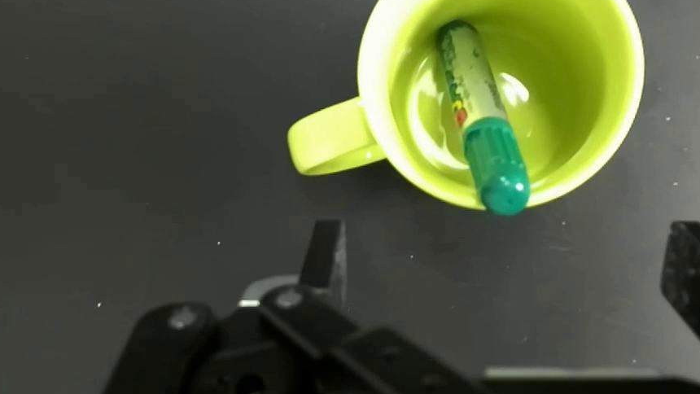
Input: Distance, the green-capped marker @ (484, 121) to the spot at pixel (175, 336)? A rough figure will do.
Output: 12 centimeters
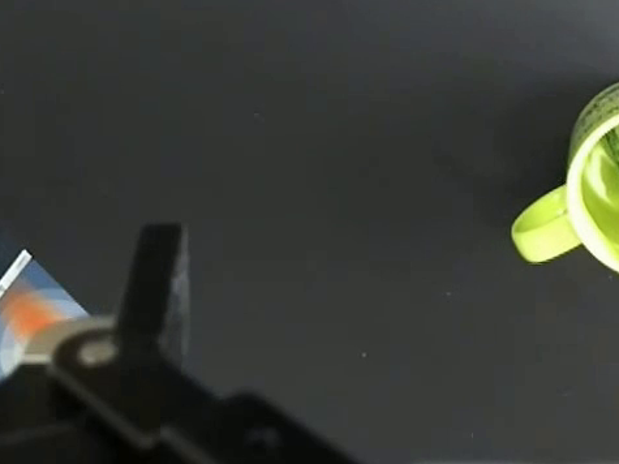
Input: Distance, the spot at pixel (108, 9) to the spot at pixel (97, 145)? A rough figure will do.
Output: 9 centimeters
